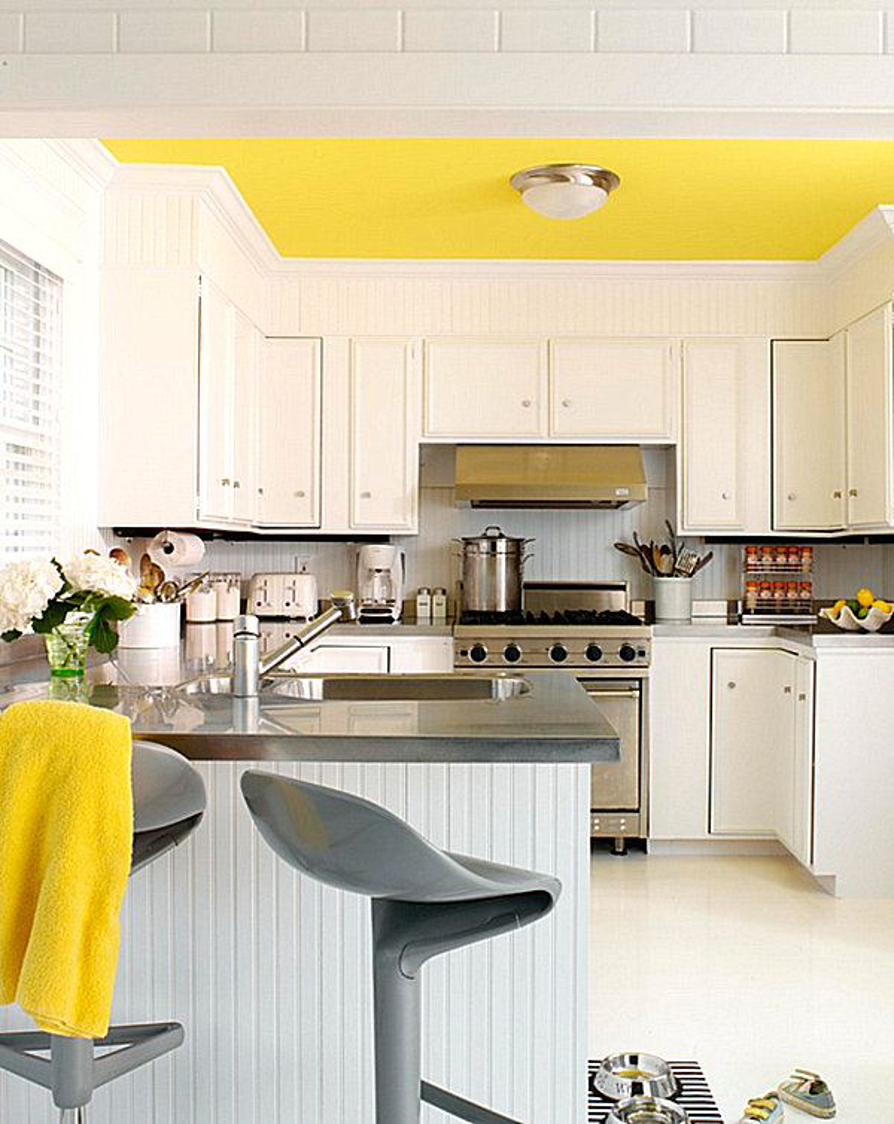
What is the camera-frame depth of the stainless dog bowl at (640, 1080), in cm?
277.1
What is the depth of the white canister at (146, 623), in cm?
376.2
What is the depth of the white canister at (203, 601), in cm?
460.5
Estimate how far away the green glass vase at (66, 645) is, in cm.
241.2
